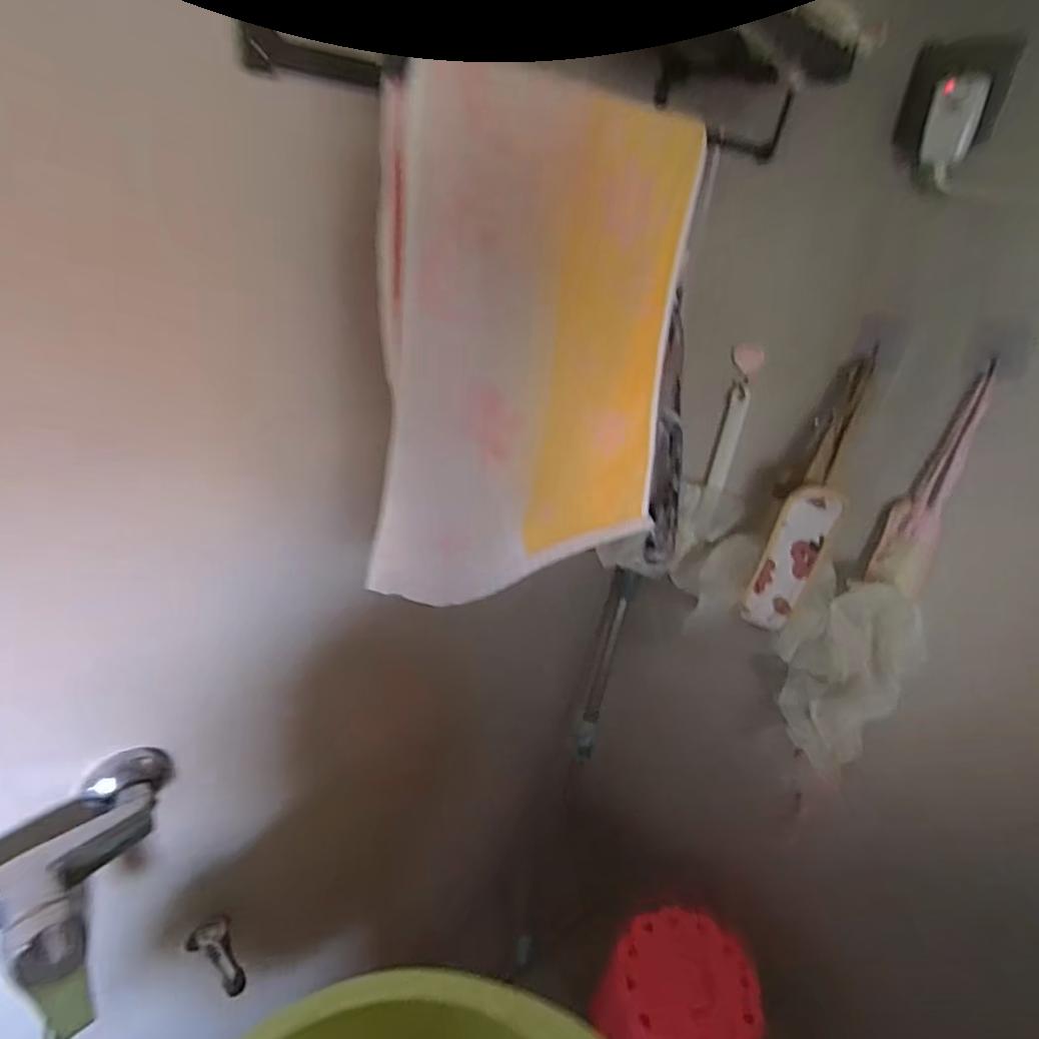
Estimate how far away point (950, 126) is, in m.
0.579
